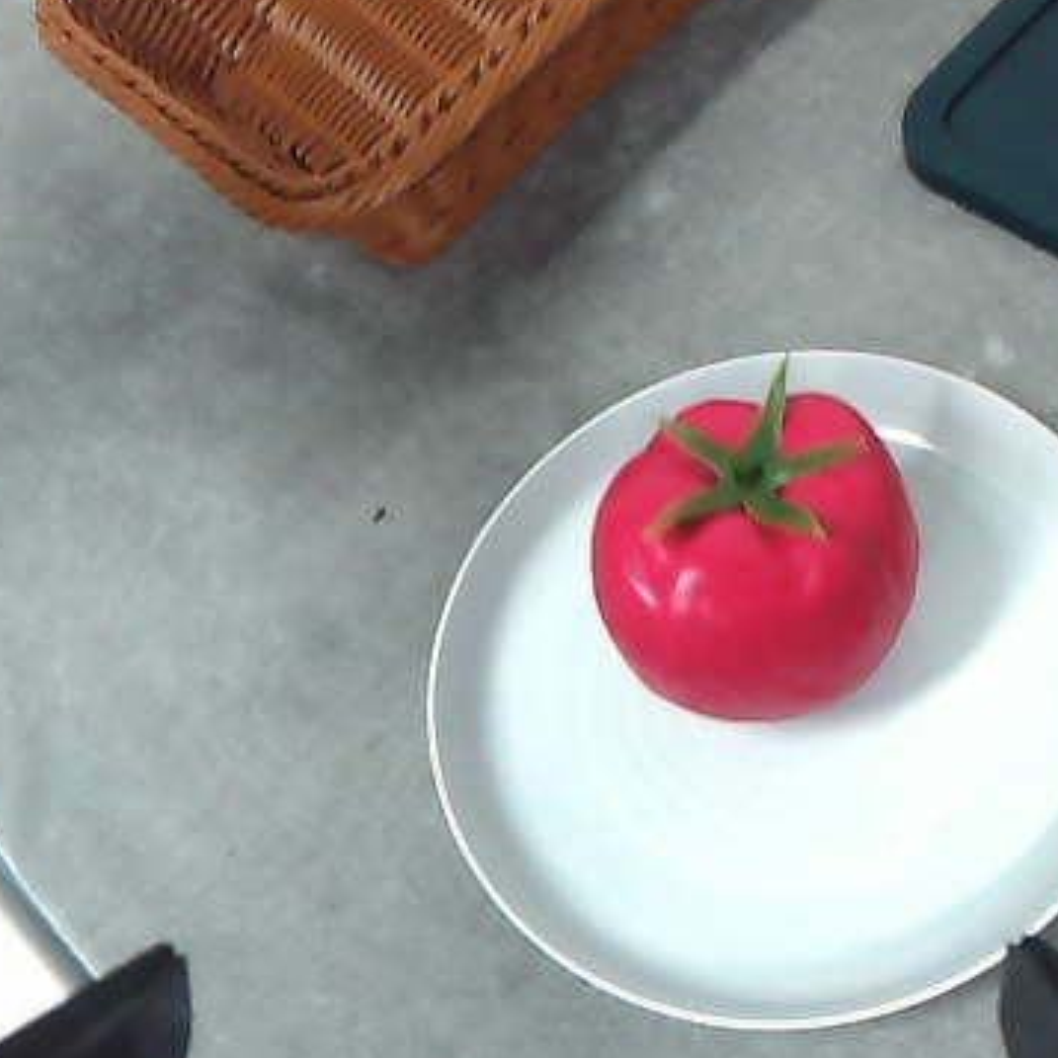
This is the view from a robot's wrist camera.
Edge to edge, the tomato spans 75 millimeters.
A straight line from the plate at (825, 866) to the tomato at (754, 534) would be 89 millimeters long.
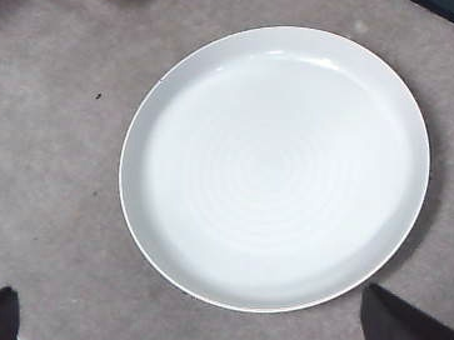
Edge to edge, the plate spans 184 millimeters.
